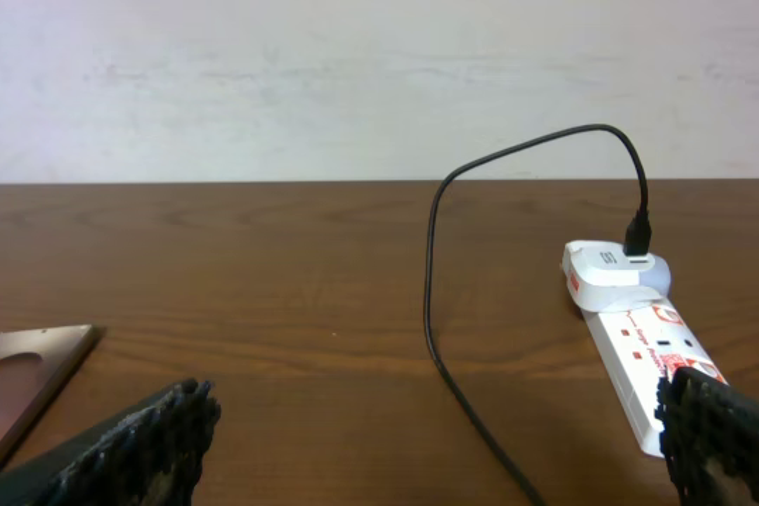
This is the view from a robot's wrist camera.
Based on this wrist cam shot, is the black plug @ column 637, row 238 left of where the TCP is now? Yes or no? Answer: no
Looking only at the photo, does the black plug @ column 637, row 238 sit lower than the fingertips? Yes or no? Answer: No.
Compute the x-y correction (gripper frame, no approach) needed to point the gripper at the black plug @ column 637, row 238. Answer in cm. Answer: You'd move 15.6 cm right and 6.1 cm down.
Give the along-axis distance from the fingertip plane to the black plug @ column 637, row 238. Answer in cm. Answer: I'd say 24.1 cm.
